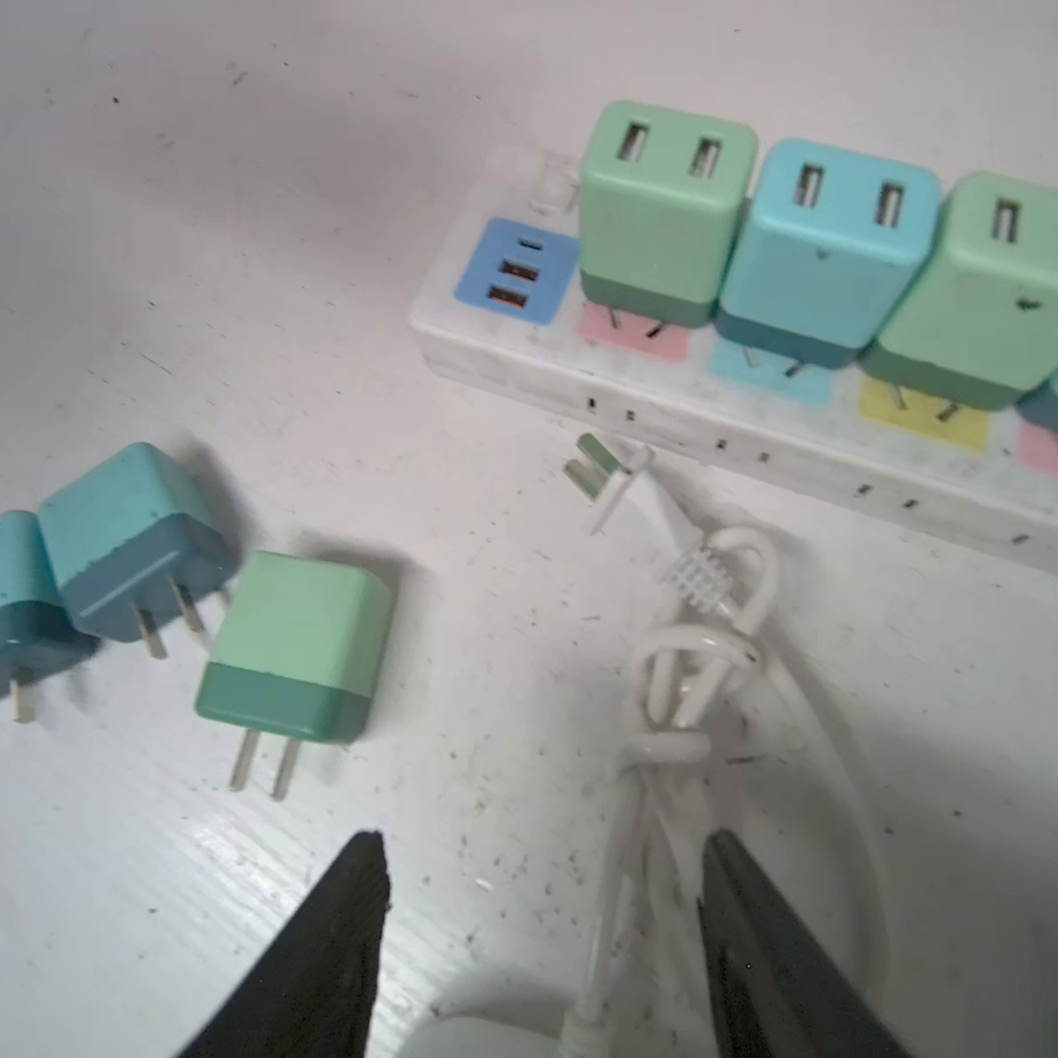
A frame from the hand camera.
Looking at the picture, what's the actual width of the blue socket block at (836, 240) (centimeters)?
Roughly 3.9 cm
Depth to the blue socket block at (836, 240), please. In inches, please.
Roughly 5.3 in
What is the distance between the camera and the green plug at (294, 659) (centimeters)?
Roughly 16.2 cm
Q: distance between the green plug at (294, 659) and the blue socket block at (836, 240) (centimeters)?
Roughly 16.6 cm
